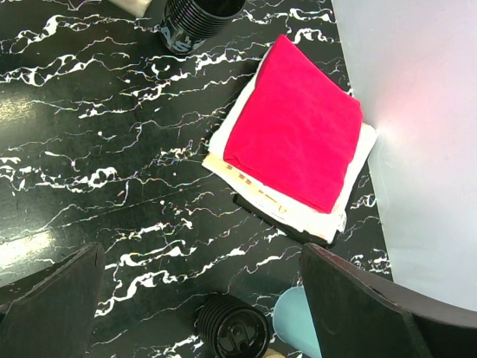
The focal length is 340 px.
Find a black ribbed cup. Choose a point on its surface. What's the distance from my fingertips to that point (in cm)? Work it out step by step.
Where the fingertips would meet: pixel (201, 248), depth ≈ 14.9 cm
Black ribbed cup: pixel (233, 328), depth ≈ 49.5 cm
Ahead = object depth - fingertip depth = 49.5 - 14.9 = 34.6 cm
Right of the fingertips ≈ 4.3 cm
Down from the fingertips ≈ 16.2 cm
Total distance = sqrt(ahead^2 + right^2 + down^2) = sqrt(34.6^2 + 4.3^2 + 16.2^2) = 38.4 cm
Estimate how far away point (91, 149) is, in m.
0.49
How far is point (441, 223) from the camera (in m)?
0.60
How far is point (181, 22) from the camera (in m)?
0.43
